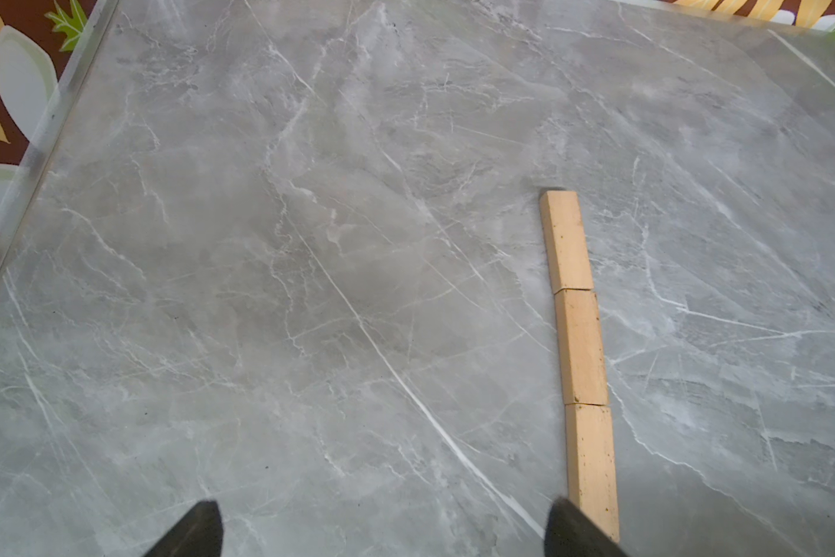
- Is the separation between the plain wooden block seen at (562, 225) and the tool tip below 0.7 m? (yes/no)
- Yes.
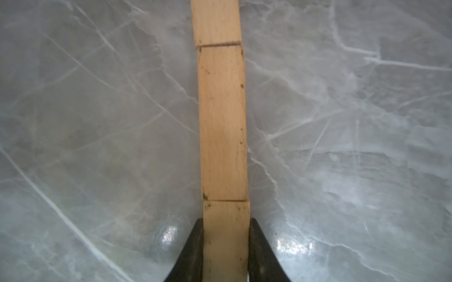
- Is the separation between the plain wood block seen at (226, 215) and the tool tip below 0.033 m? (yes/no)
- Yes.
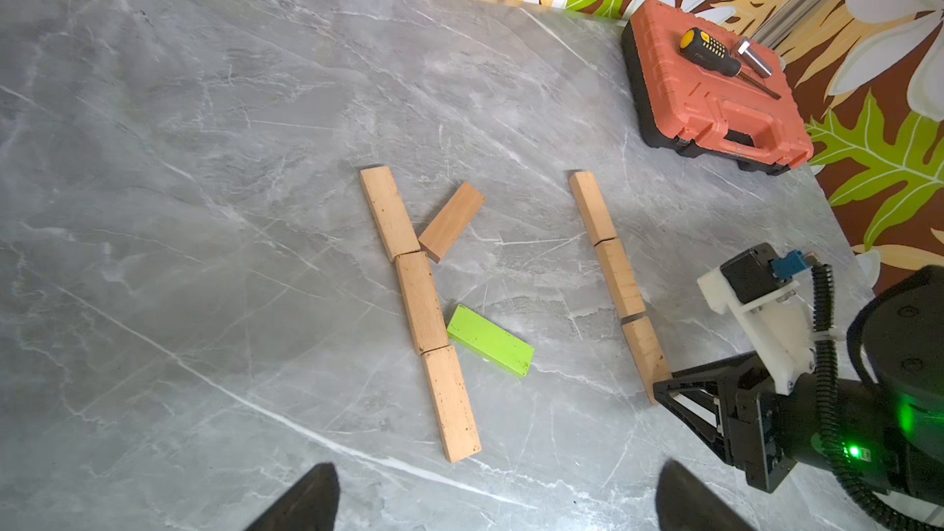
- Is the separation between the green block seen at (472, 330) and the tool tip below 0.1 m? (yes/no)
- No.
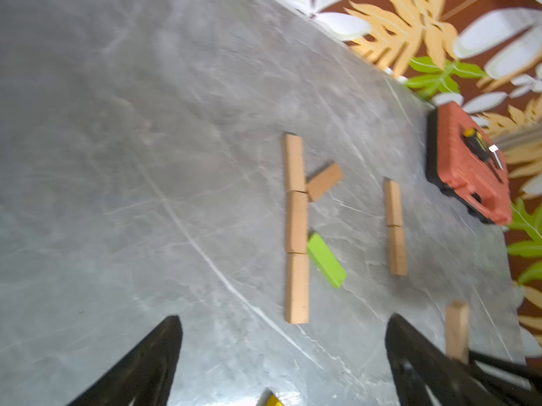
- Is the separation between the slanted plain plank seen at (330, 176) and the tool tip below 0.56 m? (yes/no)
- Yes.
